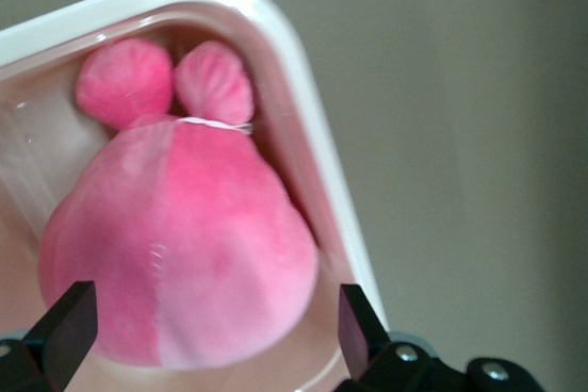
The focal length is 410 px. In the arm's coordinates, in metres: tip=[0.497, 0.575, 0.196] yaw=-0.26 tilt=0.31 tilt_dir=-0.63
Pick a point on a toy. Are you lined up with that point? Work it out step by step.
Toy: at (189, 235)
Going straight down, the gripper lands at: (201, 244)
Error right in the picture: about -0.005 m
Error up in the picture: about 0.005 m
Picture right, in the arm's axes = (cos(yaw), sin(yaw)) = (cos(-0.26), sin(-0.26)) = (0.966, -0.257)
Picture up, in the arm's axes = (-sin(yaw), cos(yaw)) = (0.257, 0.966)
Move = error right * picture right + error up * picture up = -0.005 * (0.966, -0.257) + 0.005 * (0.257, 0.966) = (-0.004, 0.006) m
Goal = tip + move = (0.497, 0.575) + (-0.004, 0.006) = (0.493, 0.581) m
Distance to move = sqrt((-0.004)^2 + 0.006^2) = 0.007 m
Lined up (within 0.02 m)? 0.007 < 0.02, so yes
